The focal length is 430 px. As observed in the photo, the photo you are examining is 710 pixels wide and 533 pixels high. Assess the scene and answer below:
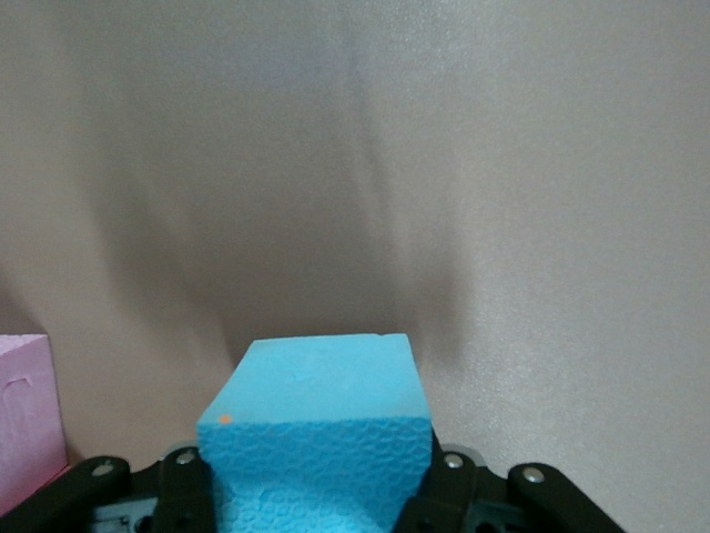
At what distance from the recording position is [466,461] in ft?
0.373

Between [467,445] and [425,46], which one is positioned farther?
[467,445]

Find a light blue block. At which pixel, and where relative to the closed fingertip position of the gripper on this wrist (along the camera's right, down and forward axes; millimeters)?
[316,433], offset (0, -23, -61)

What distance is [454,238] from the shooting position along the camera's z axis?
0.534 ft

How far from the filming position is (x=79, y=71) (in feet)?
0.542

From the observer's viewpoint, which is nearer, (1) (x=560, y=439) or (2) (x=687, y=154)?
(2) (x=687, y=154)

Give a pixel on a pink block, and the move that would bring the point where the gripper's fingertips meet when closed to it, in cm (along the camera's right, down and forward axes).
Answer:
(24,429), offset (-12.9, 0.3, 1.3)

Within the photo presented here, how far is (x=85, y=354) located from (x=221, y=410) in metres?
0.114

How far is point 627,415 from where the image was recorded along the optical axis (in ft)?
0.552

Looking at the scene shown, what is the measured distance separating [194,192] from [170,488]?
10.9cm

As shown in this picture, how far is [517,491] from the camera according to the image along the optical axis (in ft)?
0.341

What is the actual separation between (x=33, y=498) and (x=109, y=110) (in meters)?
0.136

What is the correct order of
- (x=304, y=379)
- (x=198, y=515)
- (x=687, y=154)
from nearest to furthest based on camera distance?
(x=198, y=515)
(x=304, y=379)
(x=687, y=154)

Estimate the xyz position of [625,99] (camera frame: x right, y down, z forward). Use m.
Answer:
(0.093, -0.060, 0.149)

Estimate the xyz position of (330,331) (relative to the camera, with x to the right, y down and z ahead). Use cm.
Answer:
(-1.1, 2.4, 17.4)

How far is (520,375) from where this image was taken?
0.556ft

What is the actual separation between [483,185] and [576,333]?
0.221 ft

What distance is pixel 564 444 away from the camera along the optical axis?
0.567ft

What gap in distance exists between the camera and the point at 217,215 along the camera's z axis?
0.558 feet
